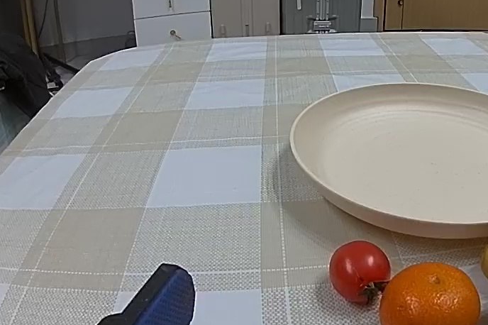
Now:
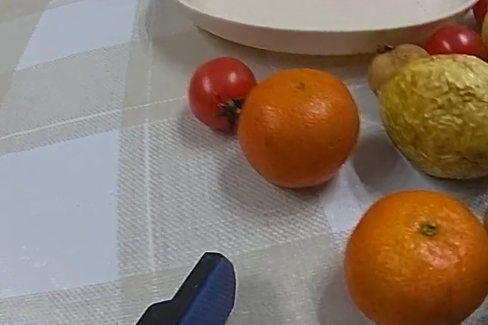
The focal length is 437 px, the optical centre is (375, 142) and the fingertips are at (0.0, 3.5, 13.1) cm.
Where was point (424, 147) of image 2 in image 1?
out of view
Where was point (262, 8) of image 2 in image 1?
[384, 190]
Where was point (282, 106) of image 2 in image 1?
[423, 297]
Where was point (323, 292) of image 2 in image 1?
out of view
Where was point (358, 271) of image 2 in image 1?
out of view
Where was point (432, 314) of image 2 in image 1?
out of view
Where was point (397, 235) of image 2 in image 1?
out of view
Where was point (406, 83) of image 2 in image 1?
out of view
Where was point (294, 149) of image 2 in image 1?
out of view
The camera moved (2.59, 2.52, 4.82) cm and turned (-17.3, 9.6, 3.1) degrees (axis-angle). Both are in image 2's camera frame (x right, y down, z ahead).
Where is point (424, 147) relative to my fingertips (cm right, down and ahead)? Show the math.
Same point in image 1: out of view, so can't triangulate
Estimated depth: about 17.4 cm
Right of the camera = (x - centre x) * depth / focal length = (424 - 375) * 17.4 / 437 = 2.0 cm
Down from the camera = (y - centre y) * depth / focal length = (147 - 142) * 17.4 / 437 = 0.2 cm
Offset = (right, down, depth) - fingertips = (2.0, 0.2, 17.4) - (0.0, 3.5, 13.1) = (2.0, -3.3, 4.3) cm
Between the fingers? no
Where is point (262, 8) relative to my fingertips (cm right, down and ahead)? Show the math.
Same point in image 1: (384, 190)
Lens distortion: too large to triangulate
Estimated depth: about 29.1 cm
Right of the camera: about -7.9 cm
Down from the camera: about -9.4 cm
Offset = (right, down, depth) - fingertips = (-7.9, -9.4, 29.1) - (0.0, 3.5, 13.1) = (-7.9, -12.9, 16.0) cm
Between the fingers? no
